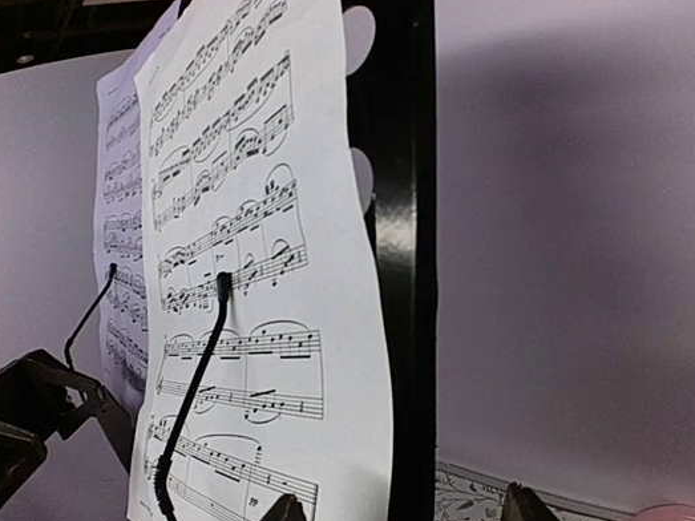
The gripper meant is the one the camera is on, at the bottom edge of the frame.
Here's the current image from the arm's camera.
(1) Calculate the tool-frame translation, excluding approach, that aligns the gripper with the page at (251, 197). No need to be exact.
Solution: Go 5 cm left and 5 cm up.
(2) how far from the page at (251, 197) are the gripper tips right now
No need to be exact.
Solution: 12 cm away.
